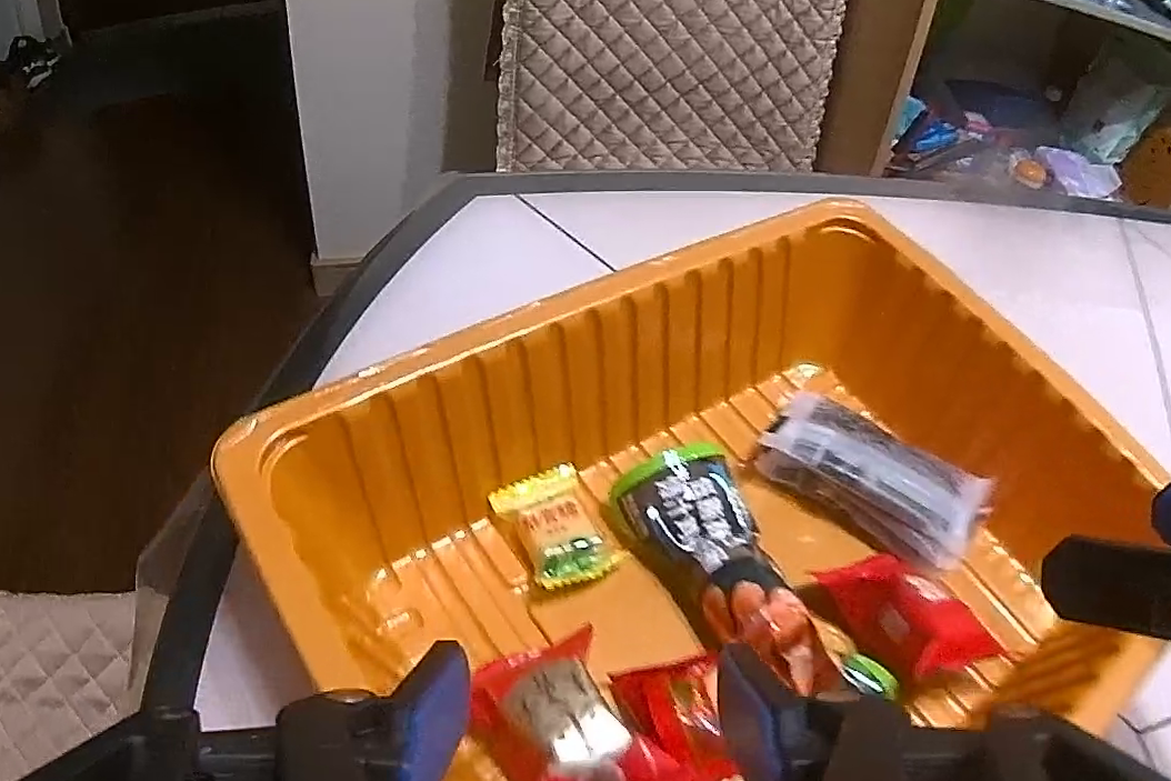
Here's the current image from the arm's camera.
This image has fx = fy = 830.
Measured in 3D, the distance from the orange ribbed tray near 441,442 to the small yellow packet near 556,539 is 50 mm.
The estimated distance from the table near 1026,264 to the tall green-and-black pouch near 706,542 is 318 mm.
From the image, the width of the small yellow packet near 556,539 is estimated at 27 mm.
